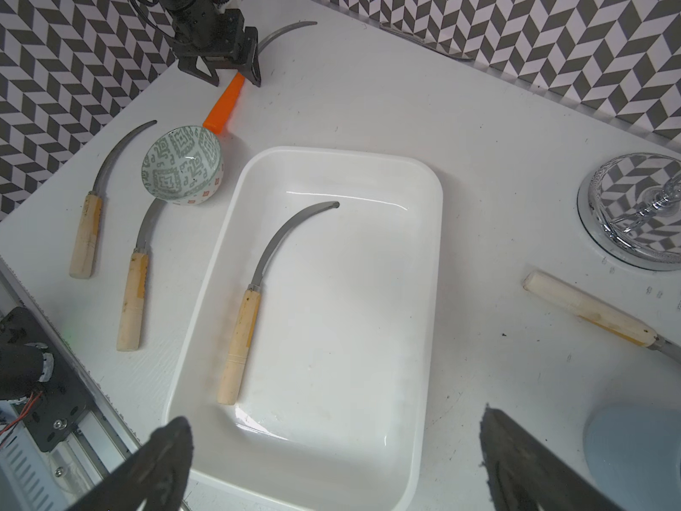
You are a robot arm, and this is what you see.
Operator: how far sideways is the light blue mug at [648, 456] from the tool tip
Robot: Right by 12.2 inches.
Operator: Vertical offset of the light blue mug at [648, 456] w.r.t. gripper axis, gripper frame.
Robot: Down by 7.1 inches.
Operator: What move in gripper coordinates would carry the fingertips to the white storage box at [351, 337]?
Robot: Right by 1.7 inches / down by 5.4 inches / forward by 8.2 inches.
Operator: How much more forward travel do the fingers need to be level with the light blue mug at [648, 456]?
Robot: Approximately 4.1 inches.
